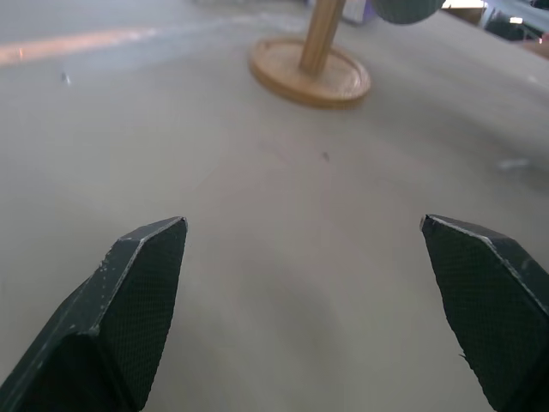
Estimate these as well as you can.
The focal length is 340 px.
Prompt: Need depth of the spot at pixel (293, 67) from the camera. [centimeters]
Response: 32.3 centimeters

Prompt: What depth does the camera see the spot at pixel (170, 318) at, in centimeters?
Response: 8.5 centimeters

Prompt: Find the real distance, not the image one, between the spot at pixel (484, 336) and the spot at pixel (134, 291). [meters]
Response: 0.073 meters

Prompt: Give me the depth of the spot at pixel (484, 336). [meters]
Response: 0.071 meters

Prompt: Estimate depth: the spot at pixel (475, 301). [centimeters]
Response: 7.4 centimeters

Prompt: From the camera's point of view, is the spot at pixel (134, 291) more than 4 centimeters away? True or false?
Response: true

